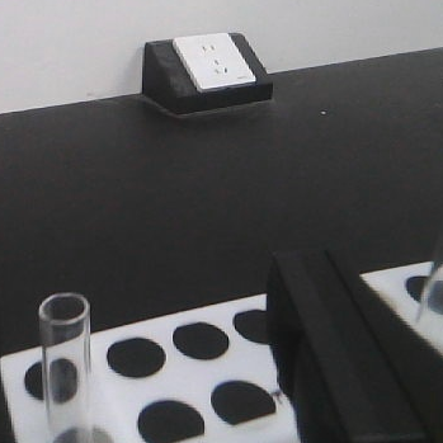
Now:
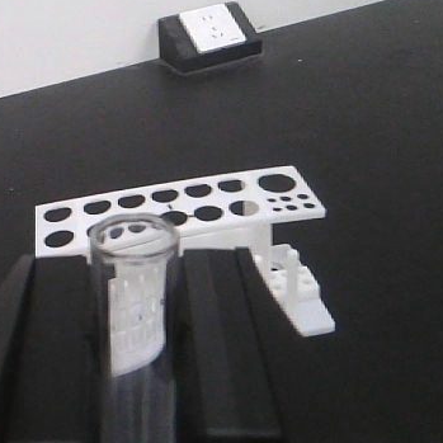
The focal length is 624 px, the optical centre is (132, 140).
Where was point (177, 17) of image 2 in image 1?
[170, 42]
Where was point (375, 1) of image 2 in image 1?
[388, 54]
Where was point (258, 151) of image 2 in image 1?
[307, 235]
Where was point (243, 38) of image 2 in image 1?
[252, 78]
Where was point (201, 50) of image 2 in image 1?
[201, 87]
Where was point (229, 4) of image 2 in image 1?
[233, 35]
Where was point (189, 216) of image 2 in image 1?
hidden
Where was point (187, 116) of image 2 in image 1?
[192, 173]
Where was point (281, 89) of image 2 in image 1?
[310, 147]
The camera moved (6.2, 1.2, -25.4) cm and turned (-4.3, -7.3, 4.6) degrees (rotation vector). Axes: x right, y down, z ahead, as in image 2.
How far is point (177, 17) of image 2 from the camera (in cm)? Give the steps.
Same point in image 1: (170, 42)
Lens distortion: small
With the camera's turn undone = (170, 42) rotated by (4.3, 7.3, -4.6) degrees = (242, -15)
Shift in x = 242 - 177 = 65 px
Pixels from centre = 242 - 132 = 110 px
Depth = (focal length × move right - pixels from centre × move ahead) / shift = (624 × 6.2 - 110 × (-25.4)) / 65 = (3868.8 - (-2794)) / 65 = 6662.8 / 65 = 102.5 cm
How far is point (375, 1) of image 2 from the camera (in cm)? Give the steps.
Same point in image 1: (388, 54)
Lens distortion: small
With the camera's turn undone = (388, 54) rotated by (4.3, 7.3, -4.6) degrees = (481, -27)
Shift in x = 481 - 375 = 106 px
Pixels from centre = 481 - 132 = 349 px
Depth = (focal length × move right - pixels from centre × move ahead) / shift = (624 × 6.2 - 349 × (-25.4)) / 106 = (3868.8 - (-8864.6)) / 106 = 12733.4 / 106 = 120.1 cm
